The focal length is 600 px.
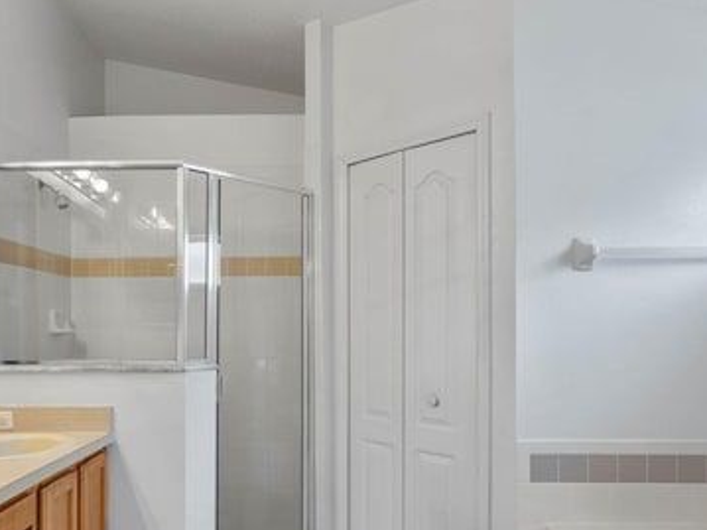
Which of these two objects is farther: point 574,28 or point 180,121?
point 180,121

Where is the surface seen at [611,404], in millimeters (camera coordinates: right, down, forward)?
(956, 532, 2311)

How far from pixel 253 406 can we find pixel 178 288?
0.68 meters

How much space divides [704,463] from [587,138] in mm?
1294

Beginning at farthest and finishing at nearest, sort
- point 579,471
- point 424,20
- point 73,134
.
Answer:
1. point 73,134
2. point 424,20
3. point 579,471

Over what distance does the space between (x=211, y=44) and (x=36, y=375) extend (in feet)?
6.84

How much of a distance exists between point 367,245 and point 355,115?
0.61m

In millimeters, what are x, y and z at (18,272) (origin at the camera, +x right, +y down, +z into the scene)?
(-1438, 33, 2432)

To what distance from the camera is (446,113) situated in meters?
2.55

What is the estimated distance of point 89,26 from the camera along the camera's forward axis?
331 cm

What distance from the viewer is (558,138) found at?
7.77 ft

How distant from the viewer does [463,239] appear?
249cm

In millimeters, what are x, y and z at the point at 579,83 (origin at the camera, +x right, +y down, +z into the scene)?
(831, -666, 2405)

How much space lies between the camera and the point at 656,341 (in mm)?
2352

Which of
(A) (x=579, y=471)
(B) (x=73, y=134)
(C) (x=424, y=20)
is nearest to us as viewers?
(A) (x=579, y=471)

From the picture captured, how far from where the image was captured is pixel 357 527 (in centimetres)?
270

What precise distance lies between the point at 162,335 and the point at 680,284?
202 centimetres

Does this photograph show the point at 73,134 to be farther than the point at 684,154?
Yes

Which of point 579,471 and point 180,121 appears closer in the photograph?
point 579,471

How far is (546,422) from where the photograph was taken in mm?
2269

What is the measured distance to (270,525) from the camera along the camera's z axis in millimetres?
2672

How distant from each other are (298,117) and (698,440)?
93.3 inches

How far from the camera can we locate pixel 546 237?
233 centimetres
